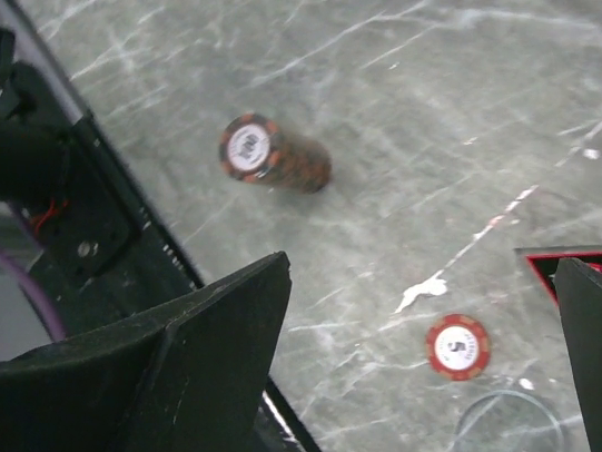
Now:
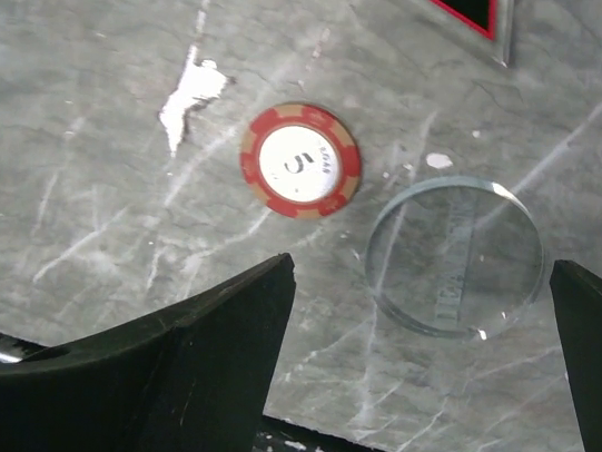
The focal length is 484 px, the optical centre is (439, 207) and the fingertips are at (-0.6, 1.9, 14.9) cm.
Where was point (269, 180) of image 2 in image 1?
[437, 347]
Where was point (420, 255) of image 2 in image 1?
[491, 431]
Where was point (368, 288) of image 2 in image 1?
[452, 435]
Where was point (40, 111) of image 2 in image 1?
[356, 261]
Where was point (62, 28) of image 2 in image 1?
[391, 235]
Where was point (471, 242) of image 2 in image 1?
[522, 438]
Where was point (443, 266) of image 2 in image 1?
[500, 445]
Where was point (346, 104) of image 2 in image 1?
[495, 331]
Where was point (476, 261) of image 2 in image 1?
out of view
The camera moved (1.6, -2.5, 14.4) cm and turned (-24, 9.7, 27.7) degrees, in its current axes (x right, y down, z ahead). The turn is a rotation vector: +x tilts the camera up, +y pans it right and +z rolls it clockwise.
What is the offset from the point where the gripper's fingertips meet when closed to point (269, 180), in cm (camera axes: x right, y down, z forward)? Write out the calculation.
Match in image 1: (437, 347)
Lens distortion: small
Without the rotation = (437, 347) rotated by (24, -9.7, -27.7) degrees = (374, 153)
Shift in x = 374 - 269 = 105 px
Pixels from centre = 374 - 439 = -65 px
Depth = (focal length · move right - pixels from centre · move ahead) / shift = (484 · 1.6 - (-65) · 14.4) / 105 = (774.4 - (-936)) / 105 = 1710.4 / 105 = 16.3 cm
Right of the camera = (x - centre x) · depth / focal length = (269 - 439) · 16.3 / 484 = -5.7 cm
Down from the camera = (y - centre y) · depth / focal length = (180 - 207) · 16.3 / 484 = -0.9 cm
From the fingertips = (right, down, depth) - fingertips = (-5.7, -0.9, 16.3) - (-0.6, 1.9, 14.9) = (-5.1, -2.8, 1.4) cm
Would the fingertips close on that exact spot? no
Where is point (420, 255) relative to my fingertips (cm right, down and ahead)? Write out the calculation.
Match in image 1: (491, 431)
Lens distortion: small
Without the rotation = (491, 431) rotated by (24, -9.7, -27.7) degrees = (453, 194)
Shift in y = 194 - 255 = -61 px
Pixels from centre = 194 - 207 = -13 px
Depth = (focal length · move down - pixels from centre · move ahead) / shift = (484 · (-2.5) - (-13) · 14.4) / (-61) = (-1210 - (-187.2)) / (-61) = -1022.8 / (-61) = 16.8 cm
Right of the camera = (x - centre x) · depth / focal length = (420 - 439) · 16.8 / 484 = -0.7 cm
Down from the camera = (y - centre y) · depth / focal length = (255 - 207) · 16.8 / 484 = 1.7 cm
From the fingertips = (right, down, depth) - fingertips = (-0.7, 1.7, 16.8) - (-0.6, 1.9, 14.9) = (-0.1, -0.2, 1.9) cm
Would the fingertips close on that exact spot? maybe
